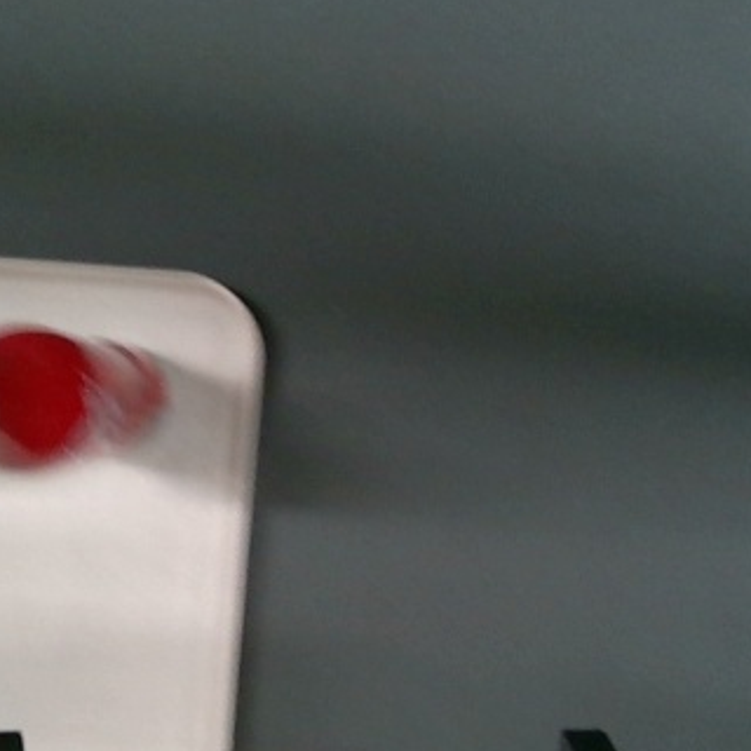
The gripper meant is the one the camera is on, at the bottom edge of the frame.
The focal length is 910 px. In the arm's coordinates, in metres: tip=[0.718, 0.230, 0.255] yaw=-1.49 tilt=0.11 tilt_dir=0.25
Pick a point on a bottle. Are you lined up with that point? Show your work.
Bottle: pixel (38, 395)
Where the gripper would land: (333, 540)
Gap right in the image ≈ -0.088 m
Gap up in the image ≈ 0.066 m
Image right, in the arm's axes = (cos(yaw), sin(yaw)) = (cos(-1.49), sin(-1.49)) = (0.081, -0.997)
Image up, in the arm's axes = (-sin(yaw), cos(yaw)) = (0.997, 0.081)
Move = gap right * image right + gap up * image up = -0.088 * (0.081, -0.997) + 0.066 * (0.997, 0.081) = (0.059, 0.093) m
New position = tip + move = (0.718, 0.230) + (0.059, 0.093) = (0.777, 0.323) m
Length of the move = sqrt(0.059^2 + 0.093^2) = 0.110 m
Lined up (within 0.02 m)? 0.110 >= 0.02, so no
